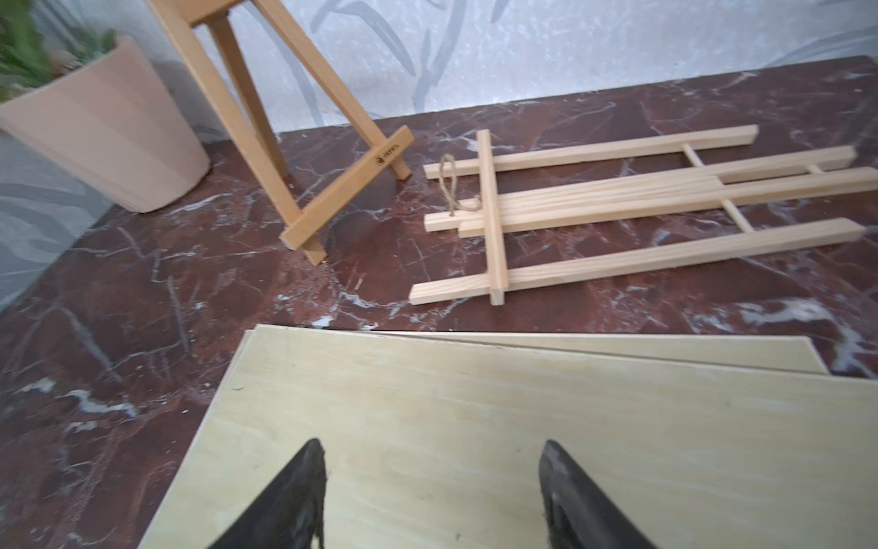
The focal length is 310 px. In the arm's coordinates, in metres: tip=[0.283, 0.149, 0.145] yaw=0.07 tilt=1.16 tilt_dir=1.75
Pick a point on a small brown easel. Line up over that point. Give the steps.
Small brown easel: pixel (181, 24)
Spot straight below the gripper: (479, 499)
Error right in the image ≈ -0.201 m
Error up in the image ≈ 0.297 m
Image right, in the arm's axes = (cos(yaw), sin(yaw)) = (cos(0.07), sin(0.07)) = (0.998, 0.070)
Image up, in the arm's axes = (-sin(yaw), cos(yaw)) = (-0.070, 0.998)
Move = error right * image right + error up * image up = -0.201 * (0.998, 0.070) + 0.297 * (-0.070, 0.998) = (-0.221, 0.282) m
New position = tip + move = (0.283, 0.149) + (-0.221, 0.282) = (0.062, 0.431) m
Distance to move = sqrt((-0.221)^2 + 0.282^2) = 0.358 m
Lined up before the move (within 0.02 m)? 0.358 >= 0.02, so no
